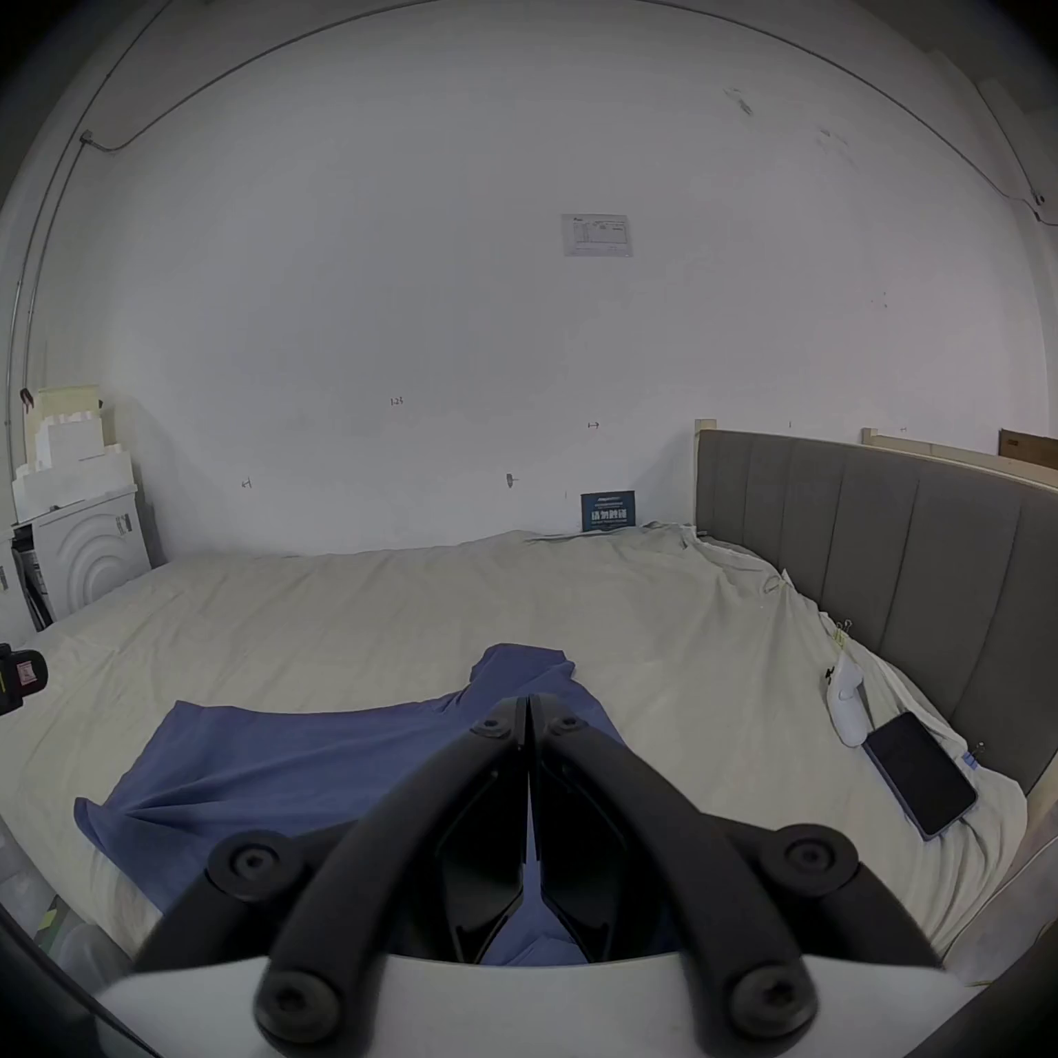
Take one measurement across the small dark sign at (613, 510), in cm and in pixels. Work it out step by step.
Real size ≈ 17.6 cm
Edge pixels: (582, 512), (635, 509)
Size in pixels = √((635 − 582)² + (512 − 509)²) = 53 px
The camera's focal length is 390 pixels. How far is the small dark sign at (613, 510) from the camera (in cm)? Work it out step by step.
Distance from the camera = focal length × real size / size in pixels = 390 × 17.6 / 53 = 129.5 cm
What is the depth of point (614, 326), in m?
1.096
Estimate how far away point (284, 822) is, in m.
0.274
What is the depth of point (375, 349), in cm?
108.9
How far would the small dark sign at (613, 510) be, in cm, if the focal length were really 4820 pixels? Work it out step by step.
Distance from the camera = focal length × real size / size in pixels = 4820 × 17.6 / 53 = 1600.6 cm
